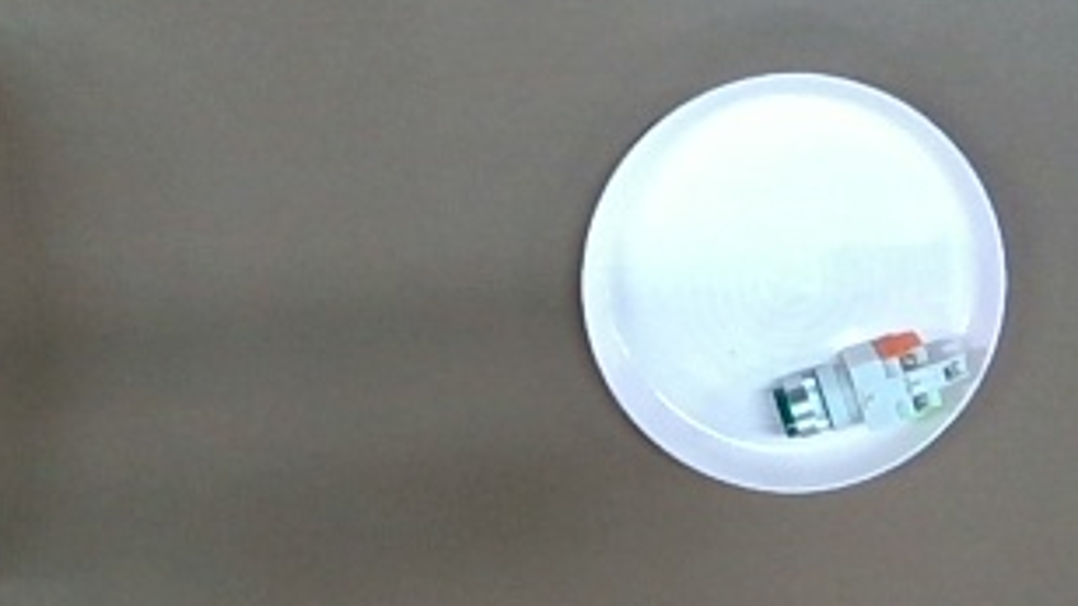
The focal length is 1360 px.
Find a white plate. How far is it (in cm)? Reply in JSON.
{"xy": [796, 215], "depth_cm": 60.3}
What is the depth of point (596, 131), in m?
0.604
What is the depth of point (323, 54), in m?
0.602
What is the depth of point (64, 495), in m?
0.628
